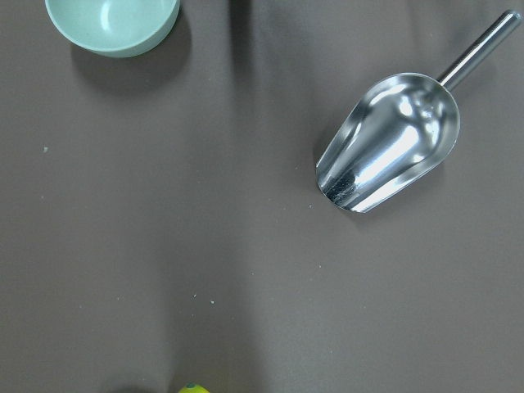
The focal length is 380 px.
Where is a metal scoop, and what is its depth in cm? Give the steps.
Location: (389, 138)
Edge pixels: (393, 75), (457, 138)
Apparent size = √((457 - 393)² + (138 - 75)²) = 90 px
True size ≈ 8.5 cm
Depth = focal length × true size / apparent size = 380 × 8.5 / 90 = 35.9 cm
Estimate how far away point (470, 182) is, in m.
0.390
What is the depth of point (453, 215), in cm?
38.9
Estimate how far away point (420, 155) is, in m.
0.370
